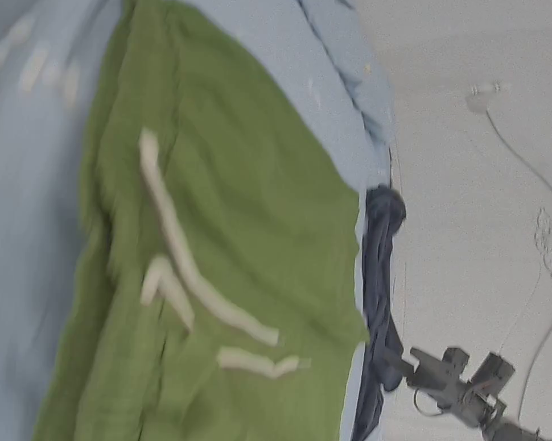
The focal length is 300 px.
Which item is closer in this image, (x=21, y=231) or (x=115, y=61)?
(x=21, y=231)

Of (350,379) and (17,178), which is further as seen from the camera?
(350,379)

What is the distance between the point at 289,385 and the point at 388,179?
0.973 metres

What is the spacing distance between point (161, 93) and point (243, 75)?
124 mm

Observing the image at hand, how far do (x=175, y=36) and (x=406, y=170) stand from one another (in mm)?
1200

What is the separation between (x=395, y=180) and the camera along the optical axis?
1229 mm

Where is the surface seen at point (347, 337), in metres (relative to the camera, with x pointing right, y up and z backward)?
(0.112, -0.164, -0.415)

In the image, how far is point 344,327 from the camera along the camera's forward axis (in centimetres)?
39.1

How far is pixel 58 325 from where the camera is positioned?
0.326ft

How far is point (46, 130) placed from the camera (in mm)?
111

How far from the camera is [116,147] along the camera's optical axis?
118 millimetres

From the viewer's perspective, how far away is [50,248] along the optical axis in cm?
10.4

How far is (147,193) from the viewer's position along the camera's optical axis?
130 mm

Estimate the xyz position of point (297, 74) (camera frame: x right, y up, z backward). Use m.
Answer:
(0.038, 0.213, -0.436)

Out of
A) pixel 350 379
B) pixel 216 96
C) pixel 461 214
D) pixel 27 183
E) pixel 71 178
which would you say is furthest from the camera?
pixel 461 214

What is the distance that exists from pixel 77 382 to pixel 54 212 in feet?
0.251

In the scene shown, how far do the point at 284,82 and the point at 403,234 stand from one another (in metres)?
0.888

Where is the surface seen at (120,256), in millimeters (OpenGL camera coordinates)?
(-59, -12, -103)

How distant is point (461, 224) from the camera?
102.1 cm

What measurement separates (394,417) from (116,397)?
1029 millimetres

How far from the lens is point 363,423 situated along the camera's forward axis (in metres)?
0.532

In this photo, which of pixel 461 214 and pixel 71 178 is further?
pixel 461 214

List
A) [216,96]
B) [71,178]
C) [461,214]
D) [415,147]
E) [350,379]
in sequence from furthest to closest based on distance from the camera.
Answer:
1. [415,147]
2. [461,214]
3. [350,379]
4. [216,96]
5. [71,178]
